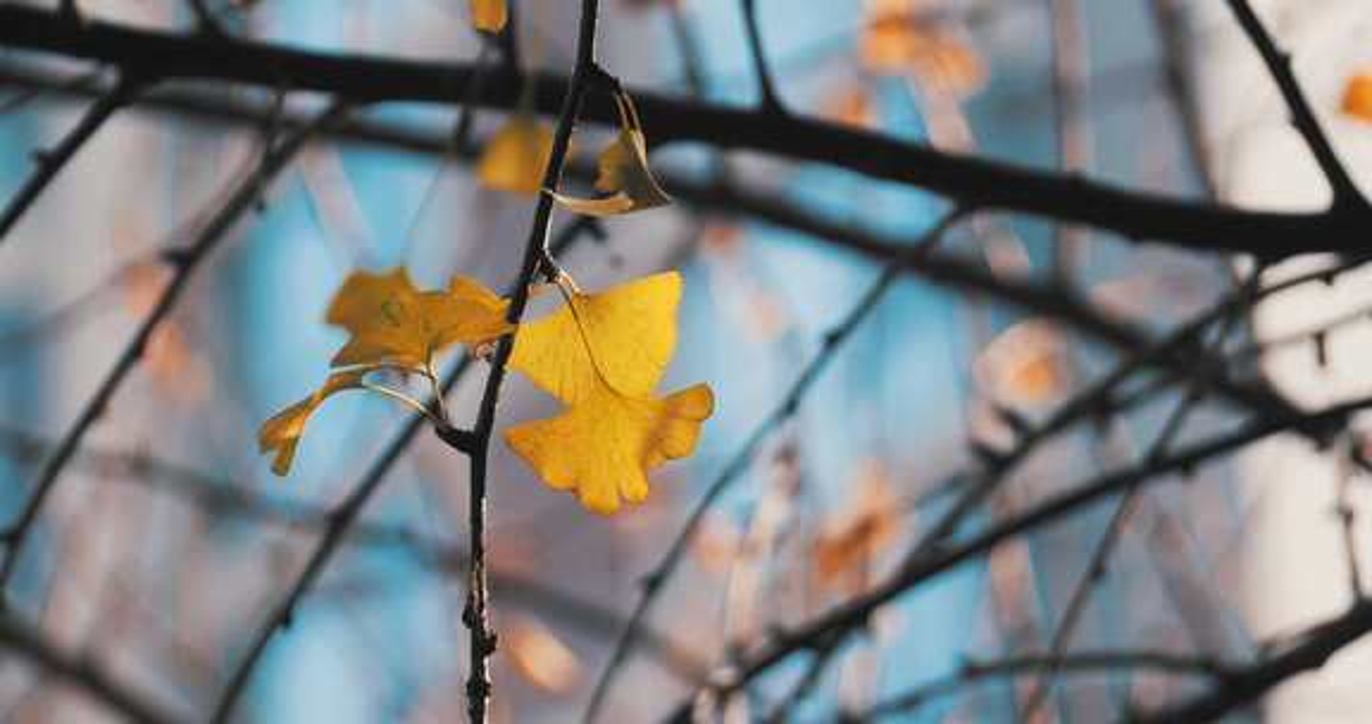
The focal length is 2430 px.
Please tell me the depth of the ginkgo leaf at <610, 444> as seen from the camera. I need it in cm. 68.3 cm.
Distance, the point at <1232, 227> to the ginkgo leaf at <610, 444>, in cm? 30.4 cm.
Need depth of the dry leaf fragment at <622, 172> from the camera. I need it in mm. 632 mm.
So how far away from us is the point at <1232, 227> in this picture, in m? 0.881 m.
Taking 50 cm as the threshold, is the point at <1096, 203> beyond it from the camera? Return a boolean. True
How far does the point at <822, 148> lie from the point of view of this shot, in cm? 88.3 cm.
